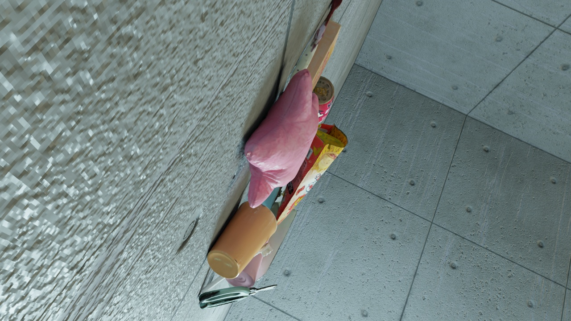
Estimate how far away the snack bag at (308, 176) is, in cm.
77.6
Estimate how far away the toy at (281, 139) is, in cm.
55.2
